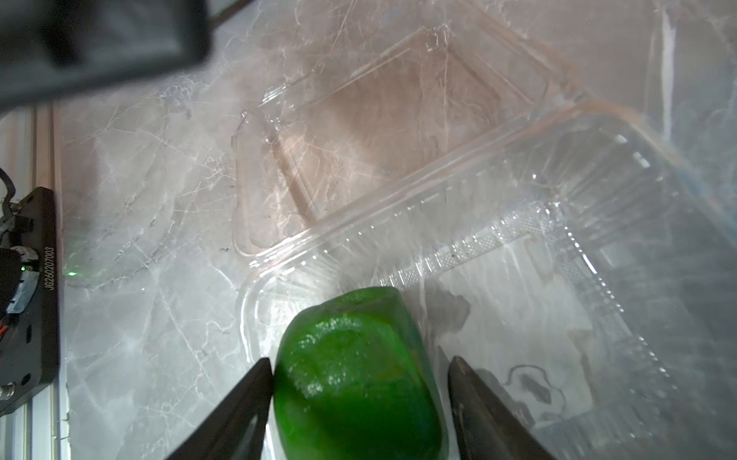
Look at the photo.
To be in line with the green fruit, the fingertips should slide 0.2cm left.
